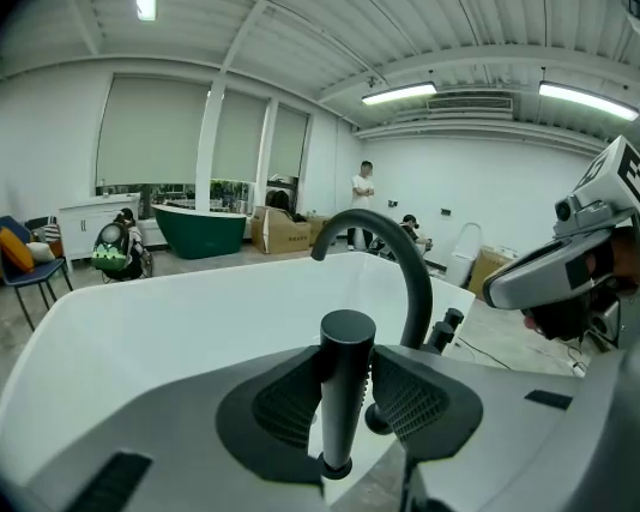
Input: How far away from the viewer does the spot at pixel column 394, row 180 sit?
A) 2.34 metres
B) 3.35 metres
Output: B
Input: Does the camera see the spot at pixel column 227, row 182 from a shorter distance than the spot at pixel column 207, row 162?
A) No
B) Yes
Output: A
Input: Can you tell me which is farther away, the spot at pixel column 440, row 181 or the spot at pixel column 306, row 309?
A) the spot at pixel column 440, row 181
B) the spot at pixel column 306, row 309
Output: A
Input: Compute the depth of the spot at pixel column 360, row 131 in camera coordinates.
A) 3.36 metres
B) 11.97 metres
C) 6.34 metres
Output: A
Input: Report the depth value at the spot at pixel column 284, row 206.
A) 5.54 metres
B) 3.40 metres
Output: B
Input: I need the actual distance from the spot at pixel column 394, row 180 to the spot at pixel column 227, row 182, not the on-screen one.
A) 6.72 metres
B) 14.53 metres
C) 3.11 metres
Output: C
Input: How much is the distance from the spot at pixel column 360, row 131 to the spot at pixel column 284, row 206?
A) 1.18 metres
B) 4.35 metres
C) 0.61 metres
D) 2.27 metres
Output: D
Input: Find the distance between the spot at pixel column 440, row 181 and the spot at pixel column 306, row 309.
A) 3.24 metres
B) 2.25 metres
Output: A
